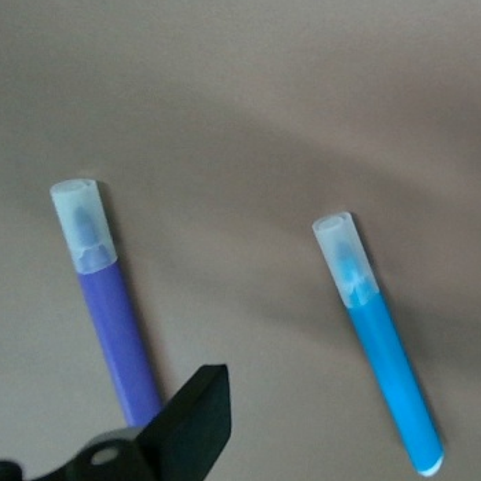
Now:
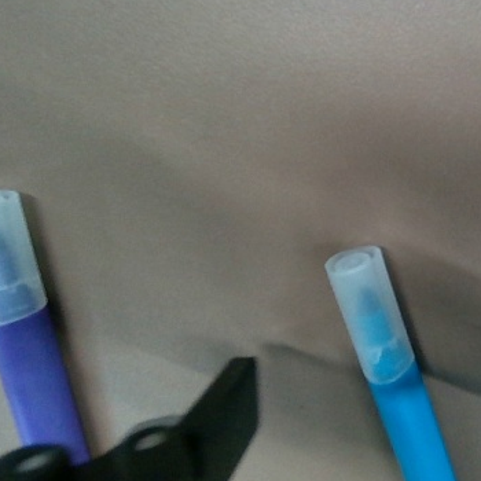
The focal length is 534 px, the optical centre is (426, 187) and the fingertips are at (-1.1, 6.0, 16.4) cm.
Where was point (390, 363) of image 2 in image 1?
[361, 293]
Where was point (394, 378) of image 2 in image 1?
[363, 304]
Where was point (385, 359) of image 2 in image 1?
[357, 290]
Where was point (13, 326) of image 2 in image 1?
[96, 274]
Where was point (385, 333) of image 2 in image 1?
[356, 272]
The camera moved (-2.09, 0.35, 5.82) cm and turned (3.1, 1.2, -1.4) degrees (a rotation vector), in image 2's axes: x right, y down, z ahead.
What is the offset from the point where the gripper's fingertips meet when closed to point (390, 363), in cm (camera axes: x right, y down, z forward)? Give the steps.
In image 1: (361, 293)
Lens distortion: small
With the camera's turn undone = (361, 293) rotated by (-3.1, -1.2, 1.4) degrees = (346, 322)
Parallax in x = 346 - 390 = -44 px
Pixels from centre = 346 - 426 = -80 px
Depth = (focal length * move right - pixels from centre * move ahead) / parallax = (534 * (-2.09) - (-80) * 5.82) / (-44) = (-1116.06 - (-465.6)) / (-44) = -650.46 / (-44) = 14.8 cm
Right of the camera = (x - centre x) * depth / focal length = (390 - 426) * 14.8 / 534 = -1.0 cm
Down from the camera = (y - centre y) * depth / focal length = (363 - 187) * 14.8 / 534 = 4.9 cm
From the fingertips = (right, down, depth) - fingertips = (-1.0, 4.9, 14.8) - (-1.1, 6.0, 16.4) = (0.1, -1.1, -1.6) cm
Is that point where the fingertips would close? maybe
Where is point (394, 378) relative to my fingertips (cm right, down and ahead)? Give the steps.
In image 1: (363, 304)
Lens distortion: small
With the camera's turn undone = (363, 304) rotated by (-3.1, -1.2, 1.4) degrees = (347, 333)
Parallax in x = 347 - 394 = -47 px
Pixels from centre = 347 - 426 = -79 px
Depth = (focal length * move right - pixels from centre * move ahead) / parallax = (534 * (-2.09) - (-79) * 5.82) / (-47) = (-1116.06 - (-459.78)) / (-47) = -656.28 / (-47) = 14.0 cm
Right of the camera = (x - centre x) * depth / focal length = (394 - 426) * 14.0 / 534 = -0.8 cm
Down from the camera = (y - centre y) * depth / focal length = (378 - 187) * 14.0 / 534 = 5.0 cm
From the fingertips = (right, down, depth) - fingertips = (-0.8, 5.0, 14.0) - (-1.1, 6.0, 16.4) = (0.3, -1.0, -2.4) cm
Is that point where the fingertips would close? maybe
